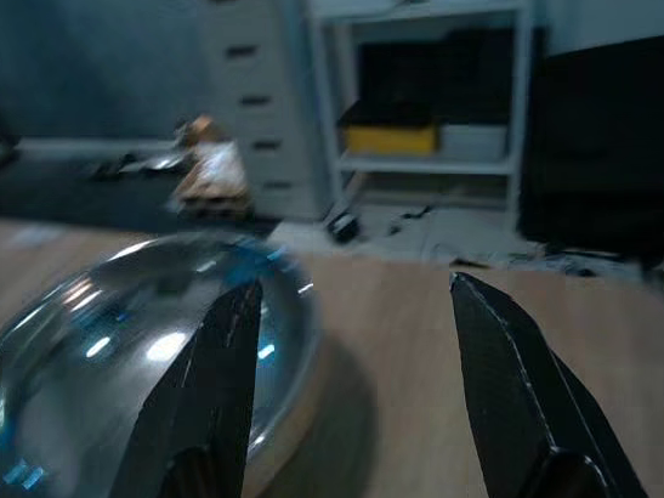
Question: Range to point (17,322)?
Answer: ~29.2 cm

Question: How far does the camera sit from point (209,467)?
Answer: ~6.9 cm

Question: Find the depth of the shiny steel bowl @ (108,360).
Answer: ~30.5 cm

